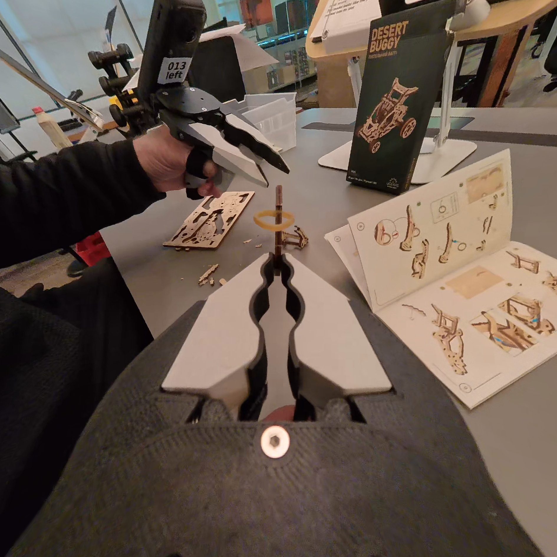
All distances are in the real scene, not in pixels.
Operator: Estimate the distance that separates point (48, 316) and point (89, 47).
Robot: Roughly 210.5 in.
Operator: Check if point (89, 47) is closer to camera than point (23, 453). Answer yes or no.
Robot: No.
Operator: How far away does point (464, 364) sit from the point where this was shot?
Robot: Roughly 6.6 in.
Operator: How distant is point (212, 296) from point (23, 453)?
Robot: Roughly 7.4 in.
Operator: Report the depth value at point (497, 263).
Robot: Roughly 8.6 in.
